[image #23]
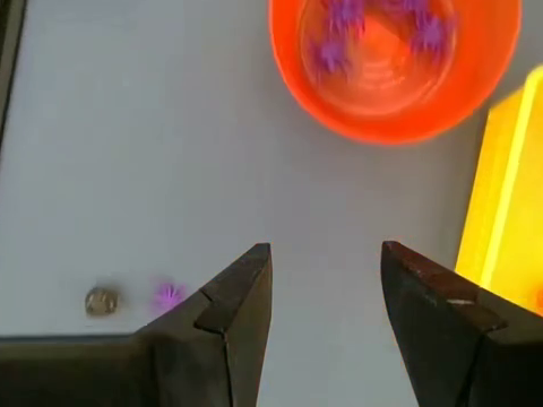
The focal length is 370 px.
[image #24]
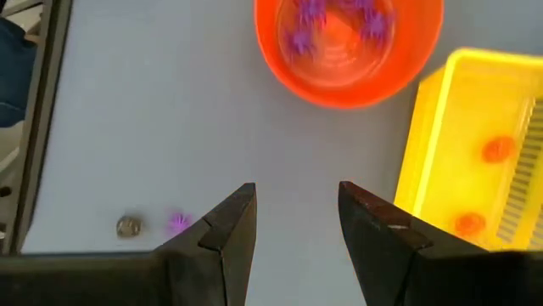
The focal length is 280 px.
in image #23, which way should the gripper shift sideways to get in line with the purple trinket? left
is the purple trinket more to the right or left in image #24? left
